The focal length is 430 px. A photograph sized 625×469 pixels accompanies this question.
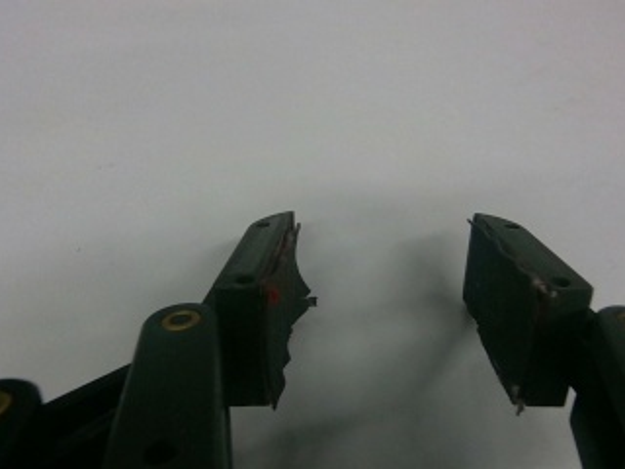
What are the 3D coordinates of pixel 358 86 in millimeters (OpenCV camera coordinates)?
(19, -59, 169)

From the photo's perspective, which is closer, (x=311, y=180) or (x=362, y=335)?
(x=362, y=335)

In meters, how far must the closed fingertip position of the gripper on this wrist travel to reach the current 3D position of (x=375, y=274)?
0.025

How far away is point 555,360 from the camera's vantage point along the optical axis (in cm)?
7.2

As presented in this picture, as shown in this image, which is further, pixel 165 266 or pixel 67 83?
pixel 67 83

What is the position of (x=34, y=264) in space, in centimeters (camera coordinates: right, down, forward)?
(-8.6, 0.9, 13.7)

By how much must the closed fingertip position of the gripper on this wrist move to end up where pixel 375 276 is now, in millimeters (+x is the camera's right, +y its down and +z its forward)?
(3, 6, 24)

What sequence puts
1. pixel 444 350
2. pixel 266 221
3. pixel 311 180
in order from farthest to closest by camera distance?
pixel 311 180 > pixel 444 350 > pixel 266 221

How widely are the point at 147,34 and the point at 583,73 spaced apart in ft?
0.613

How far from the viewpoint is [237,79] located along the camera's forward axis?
0.171m

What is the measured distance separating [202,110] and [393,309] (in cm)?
10.3

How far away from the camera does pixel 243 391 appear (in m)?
0.080

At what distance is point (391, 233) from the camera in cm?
14.3

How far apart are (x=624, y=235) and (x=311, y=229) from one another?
4.34 inches

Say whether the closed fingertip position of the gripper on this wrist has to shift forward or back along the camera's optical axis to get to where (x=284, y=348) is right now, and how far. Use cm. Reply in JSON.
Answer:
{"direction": "back", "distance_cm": 2.3}

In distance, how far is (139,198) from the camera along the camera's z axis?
14.7 centimetres

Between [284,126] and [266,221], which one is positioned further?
[284,126]

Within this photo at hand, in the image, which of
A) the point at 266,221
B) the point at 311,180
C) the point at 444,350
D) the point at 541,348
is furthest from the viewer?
the point at 311,180

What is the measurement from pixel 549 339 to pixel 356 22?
162mm

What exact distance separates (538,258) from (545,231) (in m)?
0.076

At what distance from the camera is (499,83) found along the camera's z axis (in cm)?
17.1

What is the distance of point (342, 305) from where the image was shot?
0.132 m

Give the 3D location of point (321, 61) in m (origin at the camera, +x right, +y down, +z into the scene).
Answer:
(0.004, -0.072, 0.176)

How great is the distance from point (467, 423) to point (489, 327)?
0.043m

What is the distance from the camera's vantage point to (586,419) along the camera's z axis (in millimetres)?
66

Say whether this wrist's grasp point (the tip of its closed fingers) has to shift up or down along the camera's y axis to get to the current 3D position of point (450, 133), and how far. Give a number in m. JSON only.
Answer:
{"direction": "up", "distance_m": 0.046}

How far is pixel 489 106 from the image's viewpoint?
166 mm
